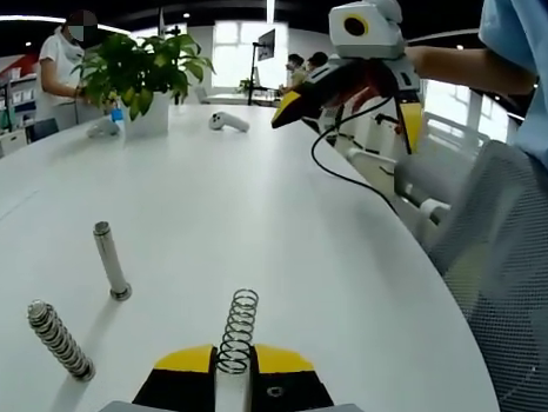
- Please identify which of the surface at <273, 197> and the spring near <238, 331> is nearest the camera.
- The spring near <238, 331>.
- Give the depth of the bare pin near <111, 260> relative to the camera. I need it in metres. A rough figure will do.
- 0.13 metres.
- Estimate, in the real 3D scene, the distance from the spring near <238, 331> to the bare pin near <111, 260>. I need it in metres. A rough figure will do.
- 0.09 metres.
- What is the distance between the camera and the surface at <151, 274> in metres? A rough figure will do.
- 0.17 metres.
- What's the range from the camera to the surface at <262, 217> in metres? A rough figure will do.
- 0.27 metres.
